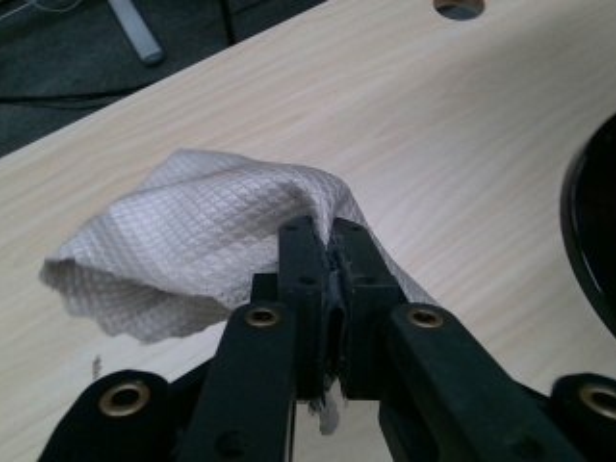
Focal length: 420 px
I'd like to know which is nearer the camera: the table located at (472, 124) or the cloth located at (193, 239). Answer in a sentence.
That would be the cloth.

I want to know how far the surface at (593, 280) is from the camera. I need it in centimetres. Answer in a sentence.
It's about 28.6 cm away.

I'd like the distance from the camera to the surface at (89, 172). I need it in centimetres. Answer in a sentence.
I'd say 34.1 cm.

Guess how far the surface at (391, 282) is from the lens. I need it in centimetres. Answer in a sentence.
It's about 8.1 cm away.

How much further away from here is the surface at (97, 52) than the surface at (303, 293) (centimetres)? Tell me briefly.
Just about 123.9 cm.

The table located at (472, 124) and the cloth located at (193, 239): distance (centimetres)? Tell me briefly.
30.9 cm or so.

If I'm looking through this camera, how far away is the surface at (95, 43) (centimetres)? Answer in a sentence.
That's 134.0 cm.

